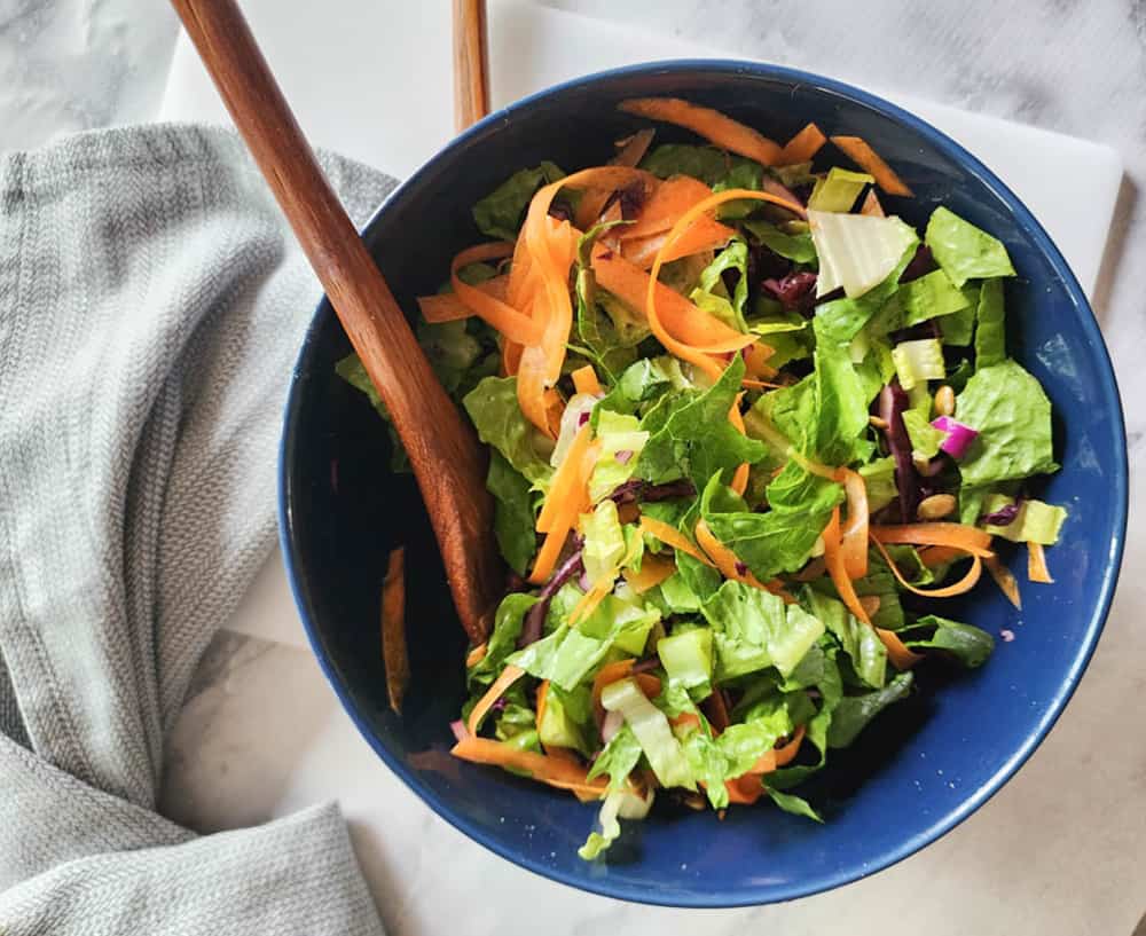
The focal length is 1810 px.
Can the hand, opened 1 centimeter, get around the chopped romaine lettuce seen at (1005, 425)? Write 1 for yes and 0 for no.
0
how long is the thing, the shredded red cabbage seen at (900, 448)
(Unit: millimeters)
43
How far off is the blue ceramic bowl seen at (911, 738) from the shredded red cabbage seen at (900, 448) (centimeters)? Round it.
9
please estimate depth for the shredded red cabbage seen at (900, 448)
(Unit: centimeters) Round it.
54
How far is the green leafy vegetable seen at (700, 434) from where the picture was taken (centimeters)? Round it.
53
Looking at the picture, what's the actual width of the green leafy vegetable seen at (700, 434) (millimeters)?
26
